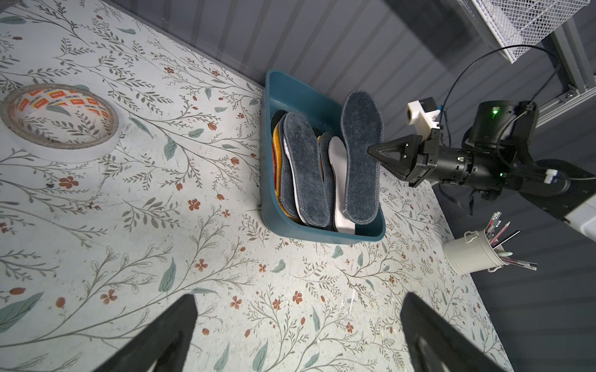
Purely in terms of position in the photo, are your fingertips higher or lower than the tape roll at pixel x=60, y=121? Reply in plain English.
In the photo, the fingertips appear lower than the tape roll at pixel x=60, y=121.

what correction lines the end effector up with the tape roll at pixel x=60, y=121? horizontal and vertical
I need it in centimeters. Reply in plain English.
28.5 centimeters to the left and 3.9 centimeters up to line up with the tape roll at pixel x=60, y=121.

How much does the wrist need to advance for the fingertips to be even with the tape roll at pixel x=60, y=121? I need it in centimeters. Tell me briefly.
Around 19.4 centimeters to go.

